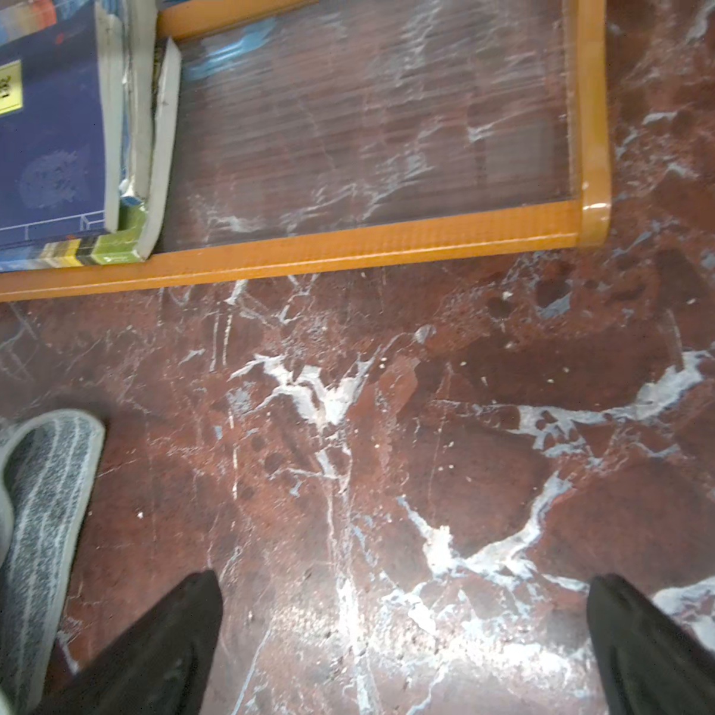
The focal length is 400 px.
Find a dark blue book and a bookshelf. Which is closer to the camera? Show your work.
Dark blue book: at (18, 167), depth ≈ 27.2 cm
Bookshelf: at (479, 204), depth ≈ 22.0 cm
Comparison: 22.0 < 27.2
Closer: bookshelf
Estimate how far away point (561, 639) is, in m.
0.189
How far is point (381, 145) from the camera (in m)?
0.246
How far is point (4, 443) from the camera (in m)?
0.304
